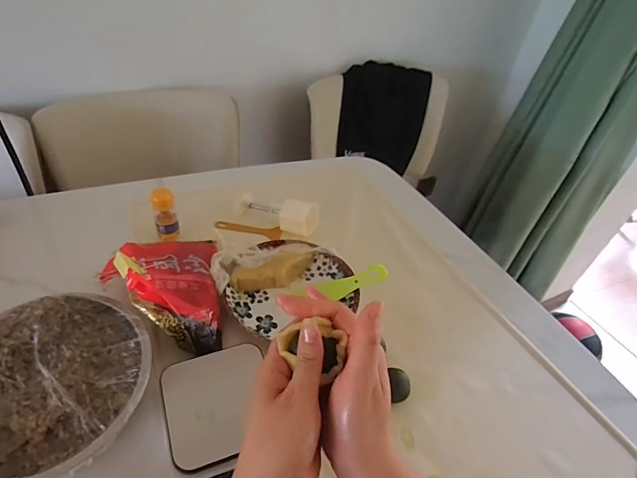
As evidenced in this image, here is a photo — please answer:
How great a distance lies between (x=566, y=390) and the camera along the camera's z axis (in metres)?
0.521

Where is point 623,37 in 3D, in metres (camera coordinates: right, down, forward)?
(0.742, -0.496, 1.056)

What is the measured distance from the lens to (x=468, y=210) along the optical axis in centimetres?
154.8

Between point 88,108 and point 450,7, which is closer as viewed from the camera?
point 88,108

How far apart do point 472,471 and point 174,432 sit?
0.316 m

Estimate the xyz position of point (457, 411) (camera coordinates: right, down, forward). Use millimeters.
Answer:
(161, 205, 486)

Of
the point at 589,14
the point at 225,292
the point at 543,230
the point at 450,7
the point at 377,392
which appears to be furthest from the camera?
the point at 450,7

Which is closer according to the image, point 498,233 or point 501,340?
point 501,340

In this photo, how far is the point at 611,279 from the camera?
5.413 feet

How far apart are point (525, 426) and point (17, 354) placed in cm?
57.1

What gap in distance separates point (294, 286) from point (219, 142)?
50.6 cm

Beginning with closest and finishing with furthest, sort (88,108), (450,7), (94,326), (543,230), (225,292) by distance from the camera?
(94,326), (225,292), (88,108), (543,230), (450,7)

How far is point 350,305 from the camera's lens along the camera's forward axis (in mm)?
556

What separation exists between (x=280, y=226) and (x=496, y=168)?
95.5 centimetres

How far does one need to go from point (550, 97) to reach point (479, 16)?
0.442 meters

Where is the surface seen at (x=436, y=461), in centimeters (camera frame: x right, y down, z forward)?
(12.4, 23.8, 43.7)

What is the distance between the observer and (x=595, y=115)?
1140mm

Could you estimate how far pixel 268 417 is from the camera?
0.269 meters

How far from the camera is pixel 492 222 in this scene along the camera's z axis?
1.376 metres

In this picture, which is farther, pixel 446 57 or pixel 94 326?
pixel 446 57

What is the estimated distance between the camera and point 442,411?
1.593 feet

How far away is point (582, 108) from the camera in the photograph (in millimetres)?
1131

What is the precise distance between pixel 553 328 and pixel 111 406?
586 mm
